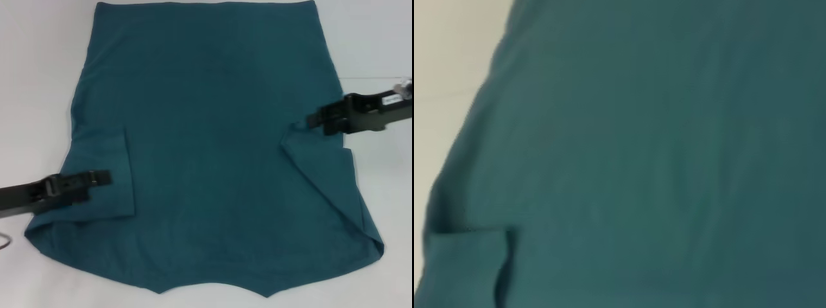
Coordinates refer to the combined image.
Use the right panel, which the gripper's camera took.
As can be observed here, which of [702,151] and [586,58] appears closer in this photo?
[702,151]

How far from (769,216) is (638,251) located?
87 mm

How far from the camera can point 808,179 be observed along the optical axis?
36.5 cm

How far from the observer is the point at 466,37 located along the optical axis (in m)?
0.679

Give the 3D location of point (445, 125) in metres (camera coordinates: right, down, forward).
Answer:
(-0.153, -0.025, 0.634)

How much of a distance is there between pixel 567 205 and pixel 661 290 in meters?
0.109

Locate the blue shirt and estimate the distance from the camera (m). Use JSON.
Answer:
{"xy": [733, 162], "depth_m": 0.401}

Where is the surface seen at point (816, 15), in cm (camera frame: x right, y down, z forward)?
(11.0, -7.8, 40.9)

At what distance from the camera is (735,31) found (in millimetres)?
446

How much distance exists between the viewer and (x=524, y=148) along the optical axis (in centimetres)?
54.0

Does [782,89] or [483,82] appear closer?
[782,89]

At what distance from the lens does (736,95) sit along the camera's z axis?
0.422m

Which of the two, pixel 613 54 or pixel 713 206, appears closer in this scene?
pixel 713 206

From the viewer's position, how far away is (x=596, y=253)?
44.3 centimetres

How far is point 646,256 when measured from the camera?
414 mm

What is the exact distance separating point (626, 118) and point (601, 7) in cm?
11.7

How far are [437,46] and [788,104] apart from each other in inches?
16.70

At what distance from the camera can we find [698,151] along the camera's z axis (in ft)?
1.388
